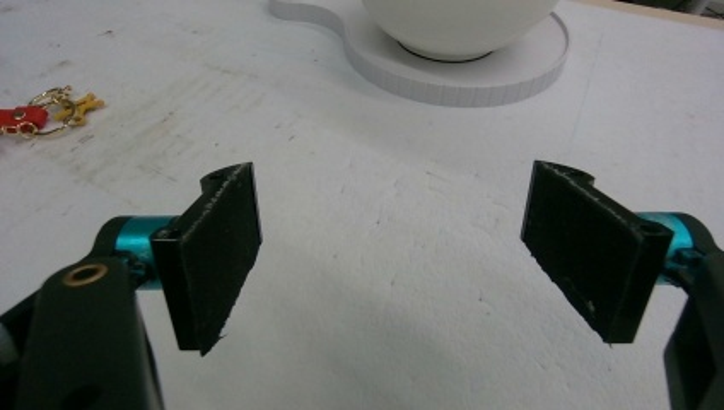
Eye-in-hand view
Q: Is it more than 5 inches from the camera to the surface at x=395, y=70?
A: yes
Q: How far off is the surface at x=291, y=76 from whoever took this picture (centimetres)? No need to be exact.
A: approximately 26 centimetres
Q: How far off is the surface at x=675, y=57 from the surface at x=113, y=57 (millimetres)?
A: approximately 427 millimetres
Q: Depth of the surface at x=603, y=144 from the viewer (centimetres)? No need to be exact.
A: approximately 21 centimetres
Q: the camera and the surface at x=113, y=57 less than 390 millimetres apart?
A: yes
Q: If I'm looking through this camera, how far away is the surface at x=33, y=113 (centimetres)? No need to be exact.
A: approximately 23 centimetres
